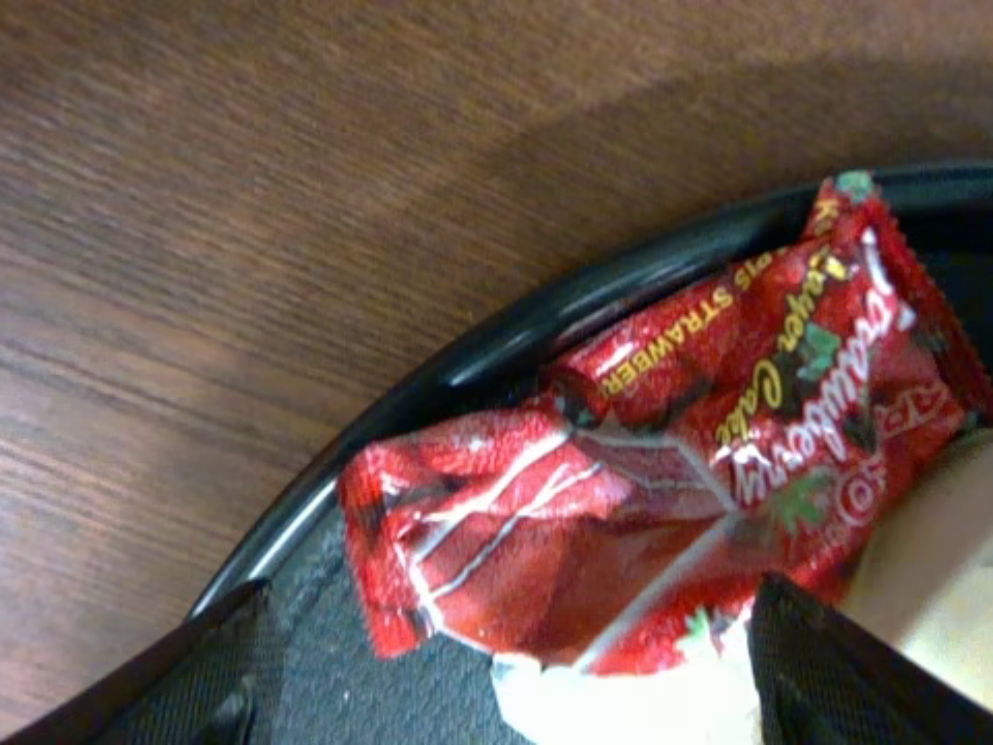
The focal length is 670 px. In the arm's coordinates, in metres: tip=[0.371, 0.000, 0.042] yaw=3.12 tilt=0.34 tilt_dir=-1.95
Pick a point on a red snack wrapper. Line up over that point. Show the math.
Red snack wrapper: pixel (572, 524)
Going straight down, the gripper lands at: (497, 547)
Error right in the picture ≈ 0.013 m
Error up in the picture ≈ 0.004 m
Picture right, in the arm's axes = (cos(yaw), sin(yaw)) = (cos(3.12), sin(3.12)) = (-1.000, 0.022)
Picture up, in the arm's axes = (-sin(yaw), cos(yaw)) = (-0.022, -1.000)
Move = error right · picture right + error up · picture up = 0.013 · (-1.000, 0.022) + 0.004 · (-0.022, -1.000) = (-0.013, -0.004) m
Goal = tip + move = (0.371, 0.000) + (-0.013, -0.004) = (0.358, -0.004) m
Distance to move = √((-0.013)² + (-0.004)²) = 0.014 m
Already lined up (within 0.02 m)? 0.014 < 0.02, so yes
